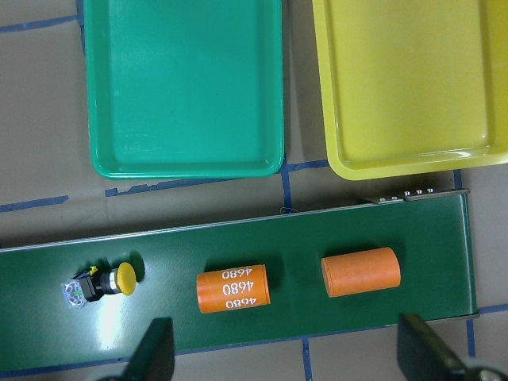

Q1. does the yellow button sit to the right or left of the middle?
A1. left

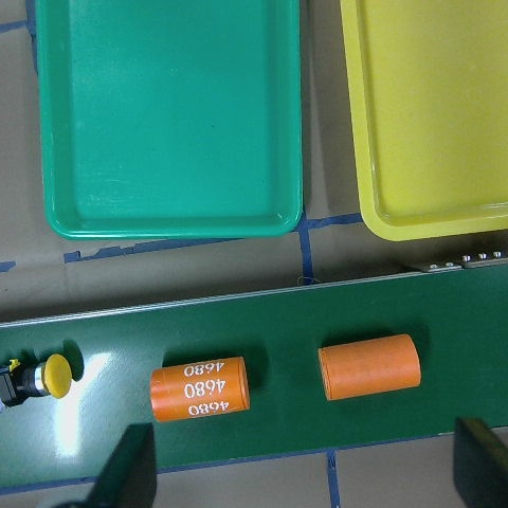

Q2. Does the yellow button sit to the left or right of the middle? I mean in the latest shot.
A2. left

